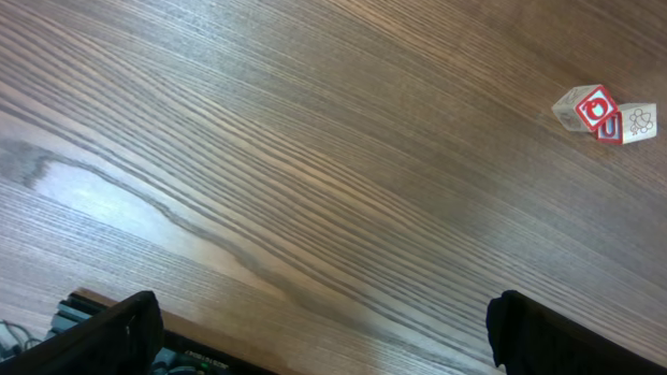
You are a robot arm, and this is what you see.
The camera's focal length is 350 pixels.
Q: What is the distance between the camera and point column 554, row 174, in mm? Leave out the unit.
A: 340
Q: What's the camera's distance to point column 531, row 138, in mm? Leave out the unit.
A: 331
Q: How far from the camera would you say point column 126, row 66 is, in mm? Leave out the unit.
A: 302
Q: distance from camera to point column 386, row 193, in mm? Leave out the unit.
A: 336
